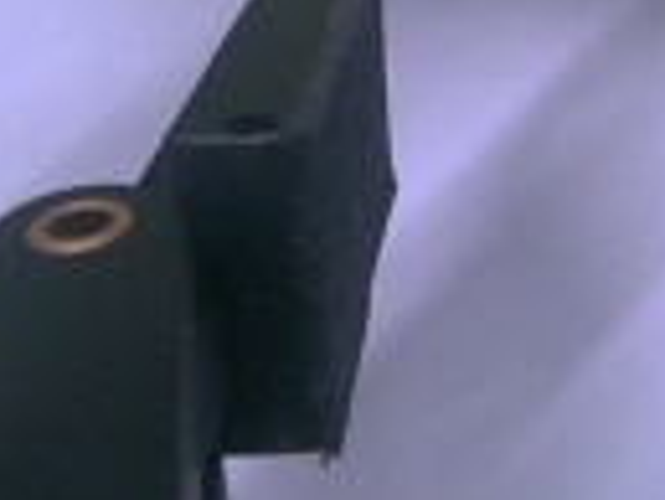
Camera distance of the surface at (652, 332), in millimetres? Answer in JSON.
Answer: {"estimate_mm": 122}
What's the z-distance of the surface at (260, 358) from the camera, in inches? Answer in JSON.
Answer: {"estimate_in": 3.3}
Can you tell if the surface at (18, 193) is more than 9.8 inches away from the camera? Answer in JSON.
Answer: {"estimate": false}
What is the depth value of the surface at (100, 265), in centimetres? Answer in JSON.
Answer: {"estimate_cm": 7.6}
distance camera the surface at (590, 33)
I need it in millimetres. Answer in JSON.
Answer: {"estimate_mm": 124}
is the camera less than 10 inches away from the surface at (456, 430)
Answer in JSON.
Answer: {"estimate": true}
